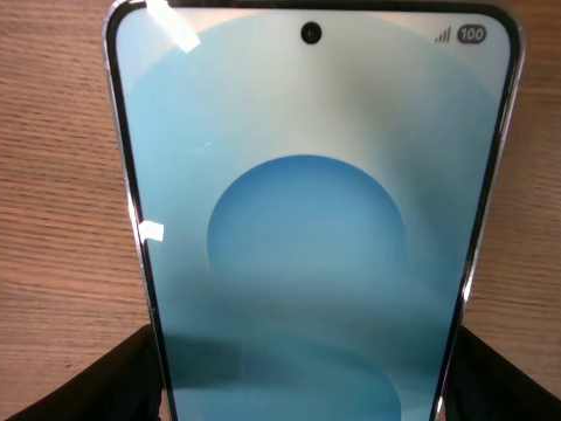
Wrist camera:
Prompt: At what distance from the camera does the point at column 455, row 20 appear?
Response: 6.1 cm

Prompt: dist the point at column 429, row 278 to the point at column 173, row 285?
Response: 5.4 cm

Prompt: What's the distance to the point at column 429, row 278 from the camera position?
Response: 7.8 cm

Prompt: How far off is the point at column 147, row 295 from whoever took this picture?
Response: 8.6 cm

